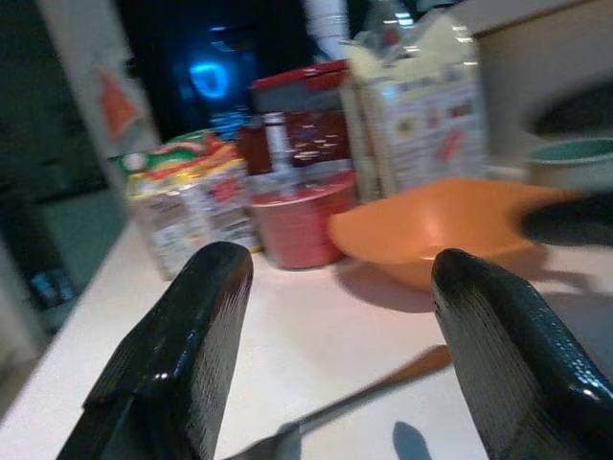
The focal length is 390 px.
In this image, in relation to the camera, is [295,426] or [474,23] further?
[474,23]

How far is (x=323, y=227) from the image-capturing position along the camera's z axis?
0.406 m

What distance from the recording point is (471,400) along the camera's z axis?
0.272 ft

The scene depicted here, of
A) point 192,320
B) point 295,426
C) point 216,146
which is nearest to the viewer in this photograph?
point 192,320

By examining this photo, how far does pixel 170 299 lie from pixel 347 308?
27.2 cm

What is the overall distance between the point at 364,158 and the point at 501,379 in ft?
1.374

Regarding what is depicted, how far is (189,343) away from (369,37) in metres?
0.535

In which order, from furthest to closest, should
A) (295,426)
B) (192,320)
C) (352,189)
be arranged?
(352,189), (295,426), (192,320)

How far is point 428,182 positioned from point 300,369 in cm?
27.9

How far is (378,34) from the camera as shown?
0.507 metres

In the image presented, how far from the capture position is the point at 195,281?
0.076m

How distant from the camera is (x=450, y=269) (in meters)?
0.093

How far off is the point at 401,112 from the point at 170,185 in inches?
10.90

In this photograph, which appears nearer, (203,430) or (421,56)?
(203,430)

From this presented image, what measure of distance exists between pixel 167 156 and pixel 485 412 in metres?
0.536

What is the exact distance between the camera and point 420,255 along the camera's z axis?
1.246 feet

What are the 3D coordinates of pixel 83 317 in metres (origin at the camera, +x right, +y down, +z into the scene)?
(-0.251, 0.098, 0.432)

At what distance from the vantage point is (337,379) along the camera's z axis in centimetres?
24.9

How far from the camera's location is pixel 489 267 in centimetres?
8.3

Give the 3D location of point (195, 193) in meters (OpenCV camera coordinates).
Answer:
(-0.135, -0.043, 0.462)

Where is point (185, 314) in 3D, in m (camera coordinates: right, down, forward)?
(-0.022, 0.015, 0.067)

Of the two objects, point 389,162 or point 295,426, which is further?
point 389,162

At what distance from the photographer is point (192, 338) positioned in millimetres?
64
